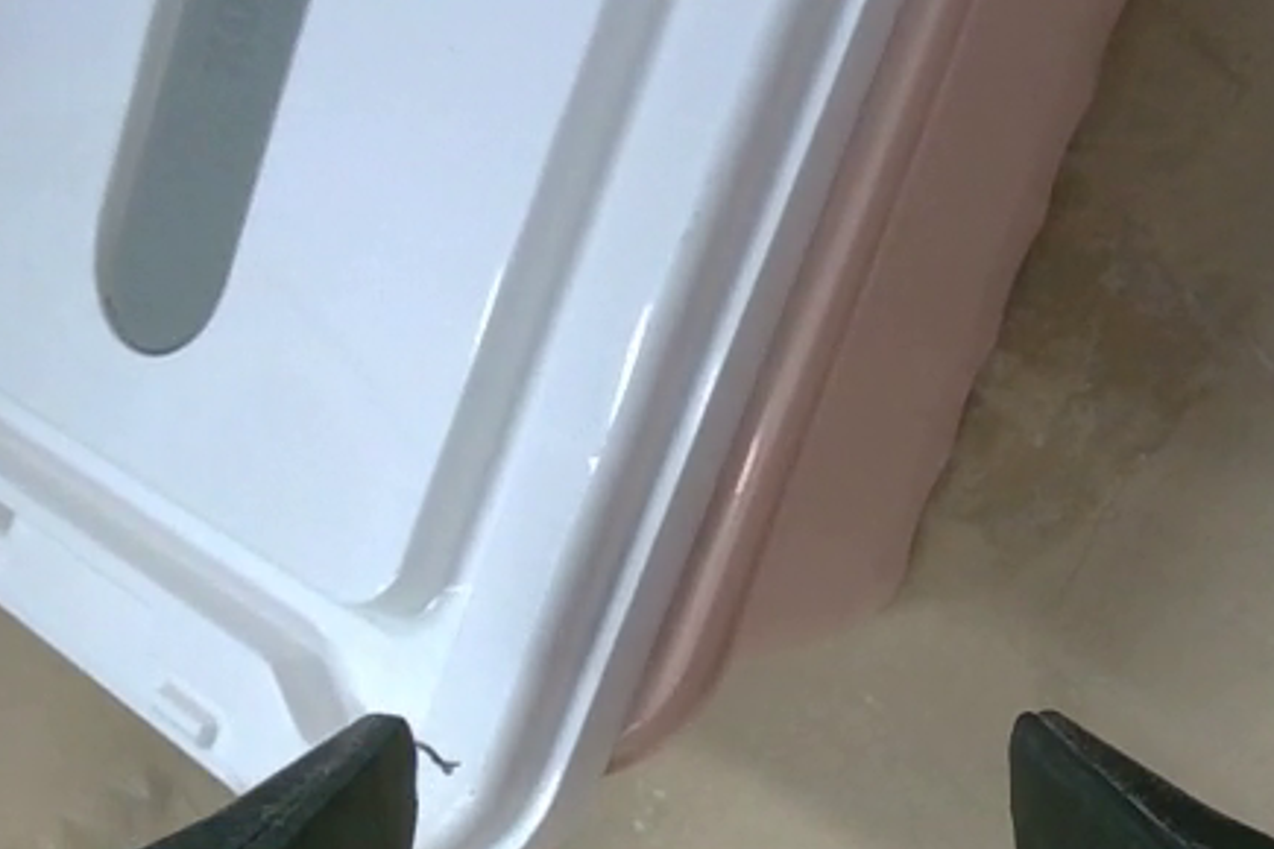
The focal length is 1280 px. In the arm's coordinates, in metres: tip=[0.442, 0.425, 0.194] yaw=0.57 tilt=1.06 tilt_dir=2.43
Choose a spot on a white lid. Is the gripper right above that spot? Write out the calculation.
White lid: pixel (323, 516)
Where the gripper would land: (1047, 726)
Error right in the picture ~ -0.084 m
Error up in the picture ~ 0.035 m
Picture right, in the arm's axes = (cos(yaw), sin(yaw)) = (cos(0.57), sin(0.57)) = (0.842, 0.540)
Picture up, in the arm's axes = (-sin(yaw), cos(yaw)) = (-0.540, 0.842)
Move = error right * picture right + error up * picture up = -0.084 * (0.842, 0.540) + 0.035 * (-0.540, 0.842) = (-0.090, -0.016) m
New position = tip + move = (0.442, 0.425) + (-0.090, -0.016) = (0.352, 0.409) m
Length of the move = sqrt((-0.090)**2 + (-0.016)**2) = 0.091 m
Lined up (within 0.02 m)? 0.091 >= 0.02, so no
